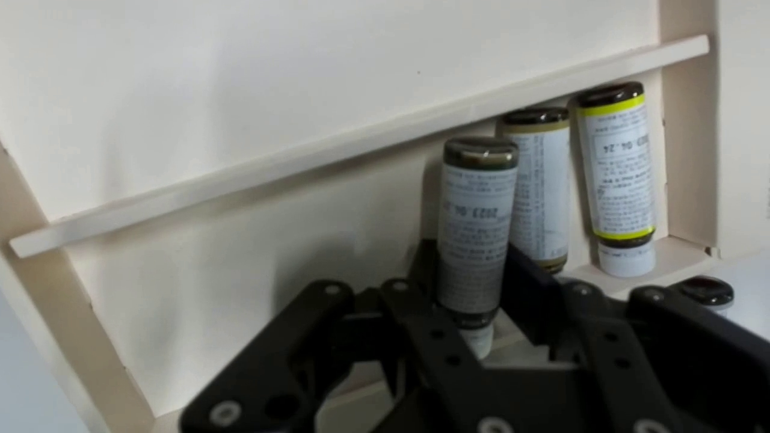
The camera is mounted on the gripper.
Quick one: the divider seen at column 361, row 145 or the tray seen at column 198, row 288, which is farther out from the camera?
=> I think the tray.
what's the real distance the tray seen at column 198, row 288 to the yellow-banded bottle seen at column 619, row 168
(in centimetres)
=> 16.8 cm or so.
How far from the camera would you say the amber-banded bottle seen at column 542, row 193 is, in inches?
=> It's 6.5 in away.
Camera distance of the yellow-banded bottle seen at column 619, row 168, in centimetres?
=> Roughly 16.9 cm.
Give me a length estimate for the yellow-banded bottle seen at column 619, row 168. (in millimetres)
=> It's 79 mm long.
